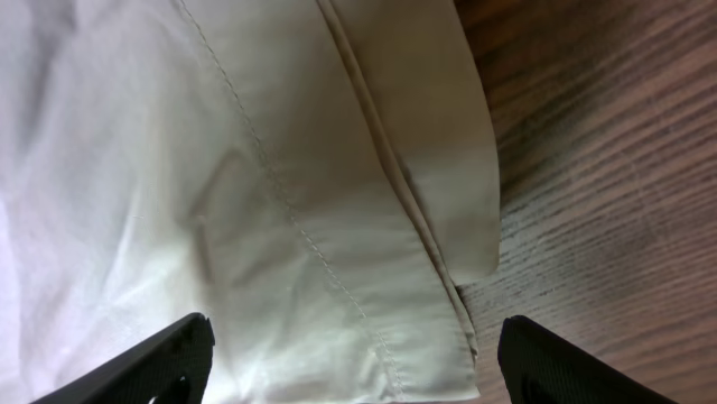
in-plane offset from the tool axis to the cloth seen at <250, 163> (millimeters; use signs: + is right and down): [-30, -37]
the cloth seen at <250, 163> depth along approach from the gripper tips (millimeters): 28
